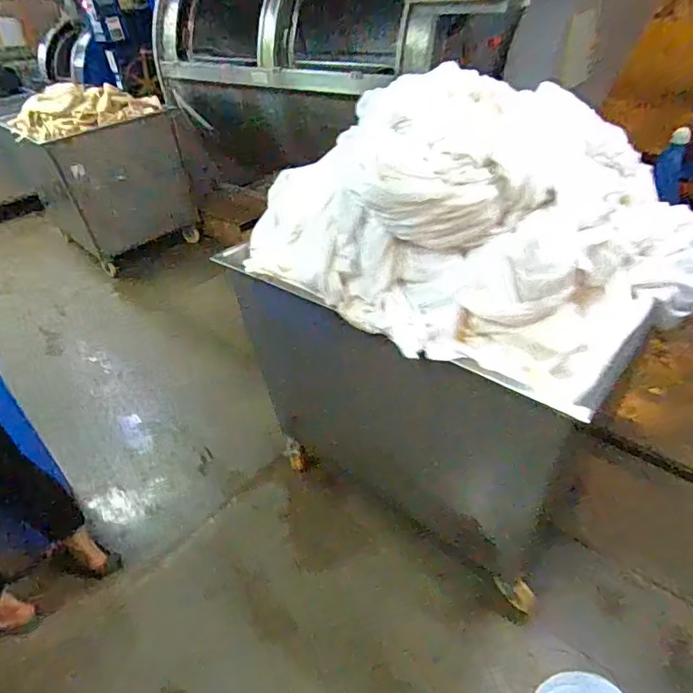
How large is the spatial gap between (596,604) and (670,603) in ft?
0.541

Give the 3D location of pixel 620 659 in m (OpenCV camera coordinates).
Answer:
(0.687, 0.783, 1.144)

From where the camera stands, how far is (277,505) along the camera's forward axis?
5.110 ft

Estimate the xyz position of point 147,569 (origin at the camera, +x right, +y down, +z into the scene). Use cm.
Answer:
(-69.8, 78.3, 164.6)

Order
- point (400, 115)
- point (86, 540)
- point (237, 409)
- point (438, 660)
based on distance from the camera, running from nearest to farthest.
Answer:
point (400, 115) < point (438, 660) < point (86, 540) < point (237, 409)

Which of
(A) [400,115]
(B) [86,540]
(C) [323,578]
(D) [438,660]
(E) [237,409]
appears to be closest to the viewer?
(A) [400,115]

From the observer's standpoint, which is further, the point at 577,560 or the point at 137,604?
the point at 137,604

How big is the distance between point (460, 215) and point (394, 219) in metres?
0.122

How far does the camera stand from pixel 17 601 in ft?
4.634

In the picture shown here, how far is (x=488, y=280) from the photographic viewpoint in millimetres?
905

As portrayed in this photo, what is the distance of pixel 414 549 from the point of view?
1311 millimetres

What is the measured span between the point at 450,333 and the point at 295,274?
1.369 feet

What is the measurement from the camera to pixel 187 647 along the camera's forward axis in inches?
51.19

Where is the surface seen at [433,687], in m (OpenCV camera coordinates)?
(0.215, 0.841, 1.128)

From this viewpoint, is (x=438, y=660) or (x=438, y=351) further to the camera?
(x=438, y=660)

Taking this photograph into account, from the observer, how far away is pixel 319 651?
4.051ft

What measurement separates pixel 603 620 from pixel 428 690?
19.06 inches

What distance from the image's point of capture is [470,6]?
6.602ft

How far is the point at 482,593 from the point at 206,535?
949 mm

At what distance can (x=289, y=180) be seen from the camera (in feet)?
4.443

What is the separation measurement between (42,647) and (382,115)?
1.761 m

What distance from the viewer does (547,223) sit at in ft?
2.837

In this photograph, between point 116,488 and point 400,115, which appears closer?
point 400,115
